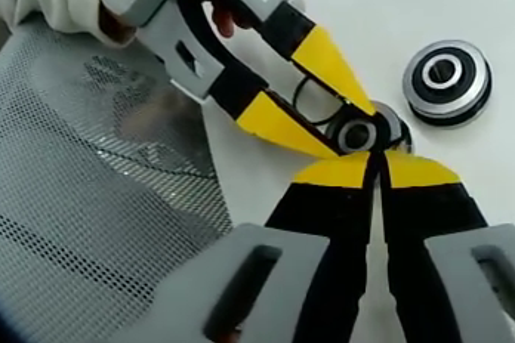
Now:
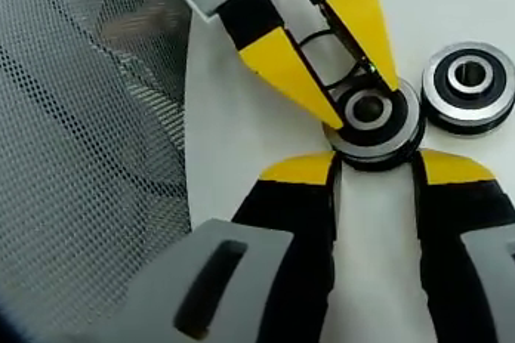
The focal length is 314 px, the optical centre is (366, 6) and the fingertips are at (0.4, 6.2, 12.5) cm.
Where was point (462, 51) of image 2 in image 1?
[432, 52]
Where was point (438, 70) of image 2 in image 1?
[415, 75]
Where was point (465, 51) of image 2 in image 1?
[434, 51]
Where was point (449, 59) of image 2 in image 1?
[421, 63]
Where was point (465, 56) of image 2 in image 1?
[435, 57]
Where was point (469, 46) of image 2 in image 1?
[437, 46]
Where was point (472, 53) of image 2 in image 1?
[441, 52]
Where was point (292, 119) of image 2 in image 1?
[299, 163]
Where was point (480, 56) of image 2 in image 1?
[447, 53]
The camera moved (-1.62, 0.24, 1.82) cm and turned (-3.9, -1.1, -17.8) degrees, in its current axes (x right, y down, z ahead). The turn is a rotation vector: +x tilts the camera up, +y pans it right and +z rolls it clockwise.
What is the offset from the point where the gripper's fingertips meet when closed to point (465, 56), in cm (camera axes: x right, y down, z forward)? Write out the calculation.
Match in image 1: (435, 57)
Lens distortion: too large to triangulate
Estimated depth ≈ 13.1 cm
Right of the camera ≈ 4.3 cm
Down from the camera ≈ 2.2 cm
Offset = (right, down, depth) − fingertips = (4.3, 2.2, 13.1) − (0.4, 6.2, 12.5) = (3.9, -4.0, 0.6) cm
Between the fingers? no
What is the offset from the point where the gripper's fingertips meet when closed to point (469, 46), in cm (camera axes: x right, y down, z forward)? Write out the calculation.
Match in image 1: (437, 46)
Lens distortion: too large to triangulate
Estimated depth ≈ 13.8 cm
Right of the camera ≈ 4.8 cm
Down from the camera ≈ 1.8 cm
Offset = (right, down, depth) − fingertips = (4.8, 1.8, 13.8) − (0.4, 6.2, 12.5) = (4.4, -4.4, 1.3) cm
Between the fingers? no
